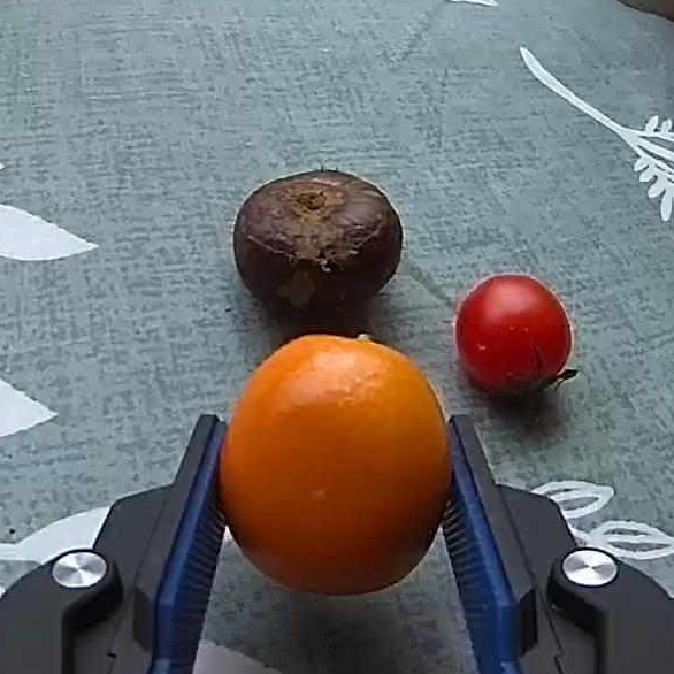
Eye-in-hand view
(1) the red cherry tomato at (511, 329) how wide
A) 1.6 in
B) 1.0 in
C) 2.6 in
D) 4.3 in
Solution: B
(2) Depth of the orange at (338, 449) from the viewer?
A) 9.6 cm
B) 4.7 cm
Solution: A
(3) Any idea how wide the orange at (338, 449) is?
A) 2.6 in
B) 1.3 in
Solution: B
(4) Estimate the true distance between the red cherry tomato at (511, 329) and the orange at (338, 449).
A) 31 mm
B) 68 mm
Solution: B
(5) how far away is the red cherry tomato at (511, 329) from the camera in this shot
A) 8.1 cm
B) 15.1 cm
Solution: B
